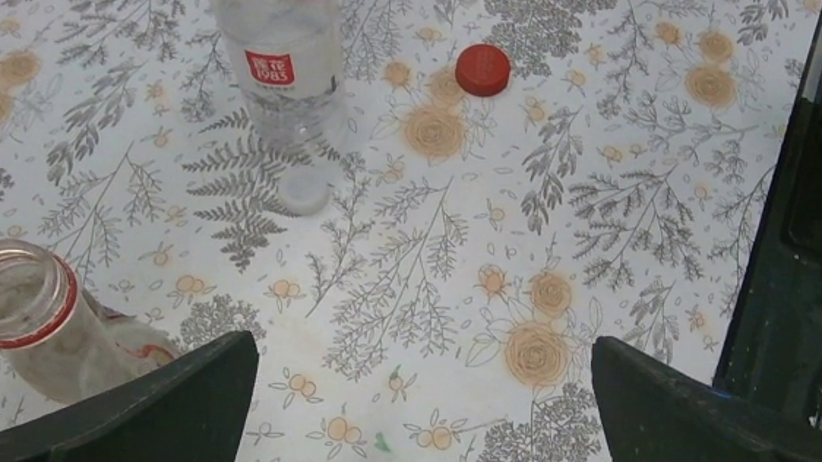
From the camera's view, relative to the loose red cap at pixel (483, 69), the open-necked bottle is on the left.
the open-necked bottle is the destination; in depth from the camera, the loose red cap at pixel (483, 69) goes closer
